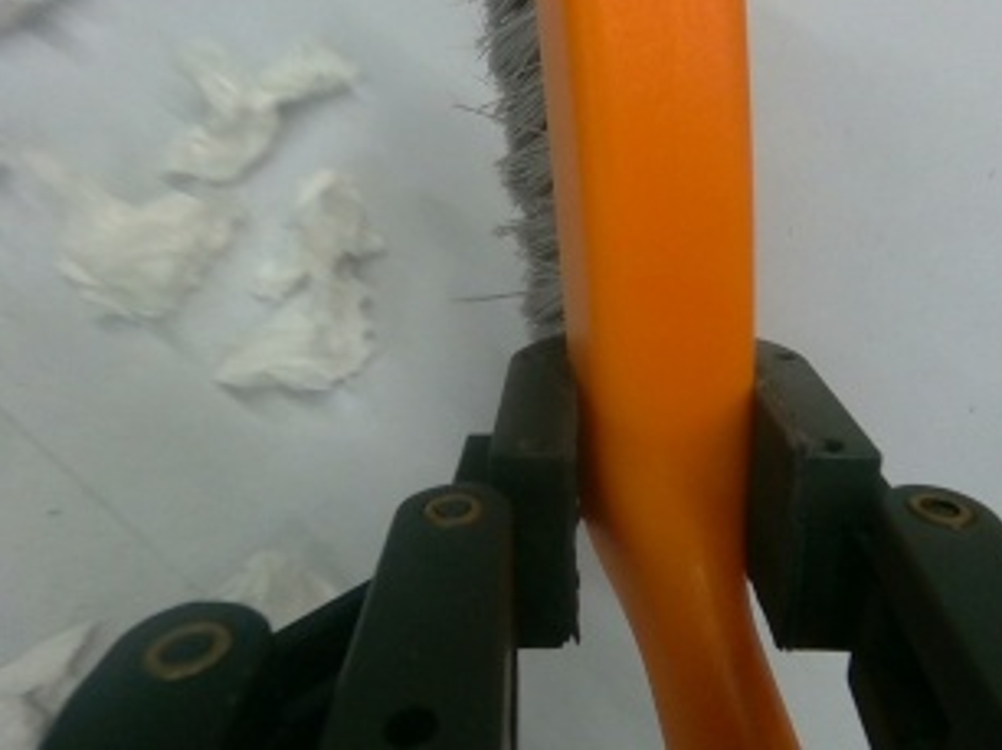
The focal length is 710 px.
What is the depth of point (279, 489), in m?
0.18
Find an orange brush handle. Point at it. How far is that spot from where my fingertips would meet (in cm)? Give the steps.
Where the fingertips would meet: pixel (643, 411), depth ~ 11.2 cm
Orange brush handle: pixel (643, 54), depth ~ 7.8 cm
Forward = object depth - fingertip depth = 7.8 - 11.2 = -3.4 cm
Right of the fingertips ~ -0.3 cm
Down from the fingertips ~ -4.2 cm
Straight-line distance = sqrt(forward**2 + right**2 + down**2) = sqrt((-3.4)**2 + (-0.3)**2 + (-4.2)**2) = 5.4 cm
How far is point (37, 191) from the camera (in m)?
0.20
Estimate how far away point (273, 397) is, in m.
0.18
